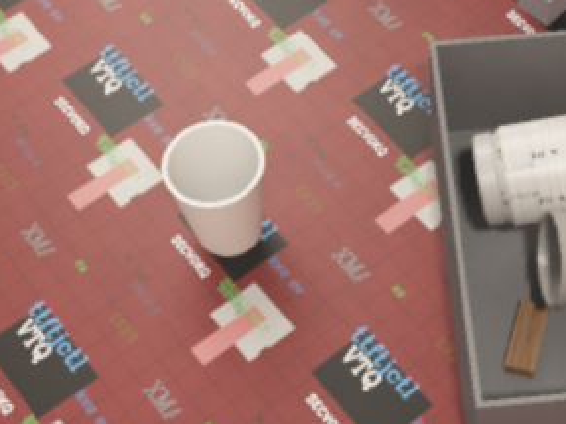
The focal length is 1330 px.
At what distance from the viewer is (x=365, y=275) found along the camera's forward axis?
41.20 inches

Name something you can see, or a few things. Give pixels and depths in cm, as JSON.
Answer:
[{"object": "block", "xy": [527, 340], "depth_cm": 98.6}]

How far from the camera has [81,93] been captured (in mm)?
1166

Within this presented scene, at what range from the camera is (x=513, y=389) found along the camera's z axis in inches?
38.61

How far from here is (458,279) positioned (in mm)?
915
